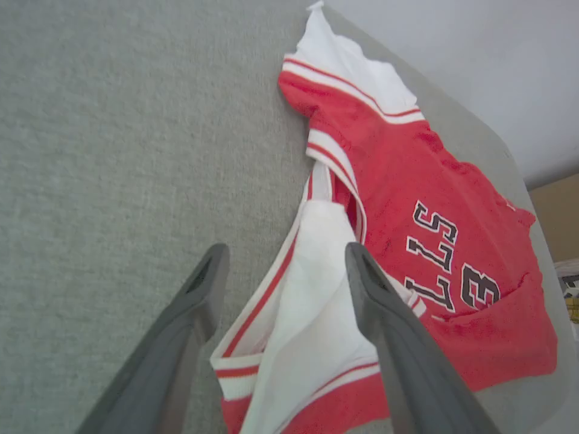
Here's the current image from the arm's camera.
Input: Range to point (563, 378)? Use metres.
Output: 0.370 m
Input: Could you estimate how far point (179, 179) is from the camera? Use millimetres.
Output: 153 mm
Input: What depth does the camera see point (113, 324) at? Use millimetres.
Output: 126 mm
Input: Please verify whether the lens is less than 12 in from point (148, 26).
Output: Yes
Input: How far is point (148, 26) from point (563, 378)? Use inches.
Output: 23.0 in
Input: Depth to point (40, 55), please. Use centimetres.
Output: 13.6 cm
